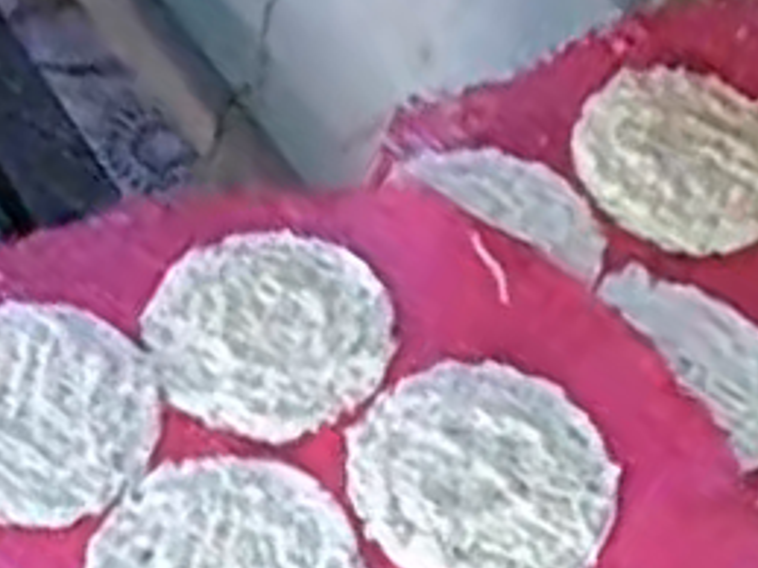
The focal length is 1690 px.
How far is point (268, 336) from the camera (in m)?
0.550
